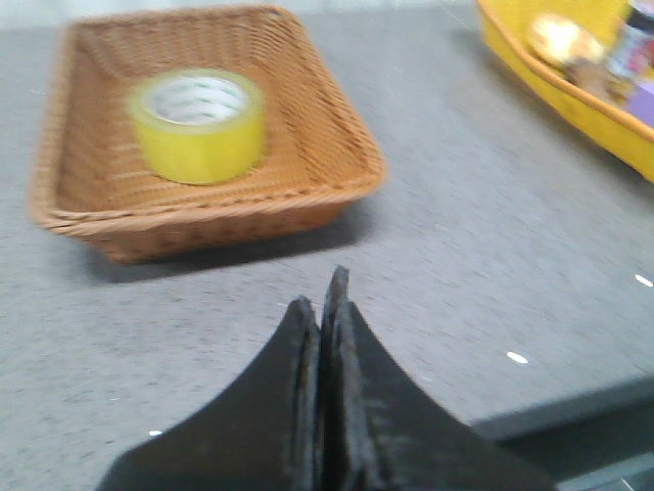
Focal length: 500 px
Between point (574, 391) and point (312, 448), the one that comes first in depth is point (312, 448).
Between point (120, 137) and point (465, 336), the one that comes first in depth is point (465, 336).
Between point (366, 422) and point (326, 320), the one that comes first in depth is point (366, 422).
The photo places point (355, 72) at a depth of 62.7 centimeters.
The straight-line distance between point (120, 137) and point (465, 336) is 35.5 centimeters.
